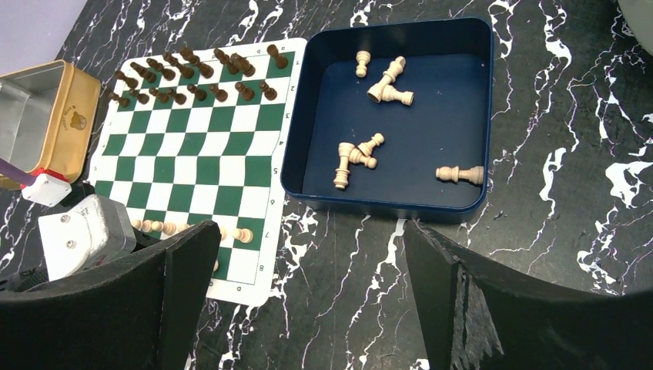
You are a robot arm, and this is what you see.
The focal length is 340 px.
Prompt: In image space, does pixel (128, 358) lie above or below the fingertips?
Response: Below.

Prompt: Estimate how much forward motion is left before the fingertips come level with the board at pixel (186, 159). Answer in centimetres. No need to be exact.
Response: Approx. 23 centimetres.

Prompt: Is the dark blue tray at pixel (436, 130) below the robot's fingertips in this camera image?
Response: No.

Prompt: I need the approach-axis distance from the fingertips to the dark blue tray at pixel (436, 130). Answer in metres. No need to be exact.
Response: Approx. 0.18 metres.

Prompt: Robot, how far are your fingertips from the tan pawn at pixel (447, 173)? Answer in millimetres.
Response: Approx. 208 millimetres.

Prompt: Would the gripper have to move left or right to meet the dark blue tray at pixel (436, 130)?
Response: Right.

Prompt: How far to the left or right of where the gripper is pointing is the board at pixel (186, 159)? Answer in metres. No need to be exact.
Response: Left by 0.17 metres.

